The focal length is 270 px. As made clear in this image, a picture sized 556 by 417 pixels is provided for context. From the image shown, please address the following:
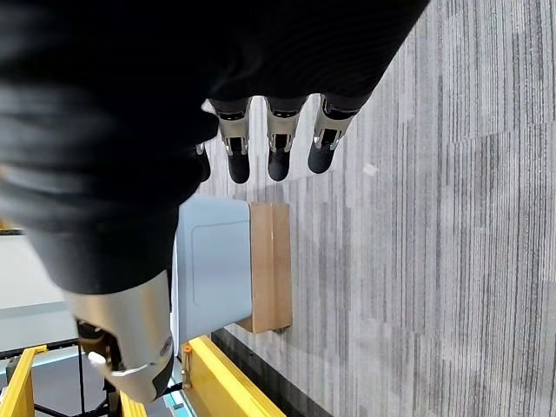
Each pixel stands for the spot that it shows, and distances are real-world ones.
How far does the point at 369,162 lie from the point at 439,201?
0.20m

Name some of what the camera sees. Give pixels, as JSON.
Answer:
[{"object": "box", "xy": [213, 264]}]

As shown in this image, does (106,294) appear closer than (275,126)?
Yes

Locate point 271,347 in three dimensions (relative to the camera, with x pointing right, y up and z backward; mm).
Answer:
(28, -506, -1110)

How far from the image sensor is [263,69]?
7.5 centimetres

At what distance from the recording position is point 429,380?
62.6 centimetres

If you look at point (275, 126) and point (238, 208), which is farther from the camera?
point (238, 208)

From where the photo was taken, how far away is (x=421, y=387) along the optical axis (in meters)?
0.64

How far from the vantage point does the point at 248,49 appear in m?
0.06

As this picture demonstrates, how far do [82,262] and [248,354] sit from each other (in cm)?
133.4

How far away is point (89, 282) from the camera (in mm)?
65

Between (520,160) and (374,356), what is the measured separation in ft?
1.82

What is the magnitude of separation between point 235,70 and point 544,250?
2.105ft

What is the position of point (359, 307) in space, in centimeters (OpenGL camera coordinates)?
(26.5, -23.9, -77.1)

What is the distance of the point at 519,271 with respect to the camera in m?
0.50

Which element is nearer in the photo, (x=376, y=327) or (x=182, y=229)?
(x=376, y=327)

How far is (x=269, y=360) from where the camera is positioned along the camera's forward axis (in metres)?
1.12

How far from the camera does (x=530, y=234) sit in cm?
48.4
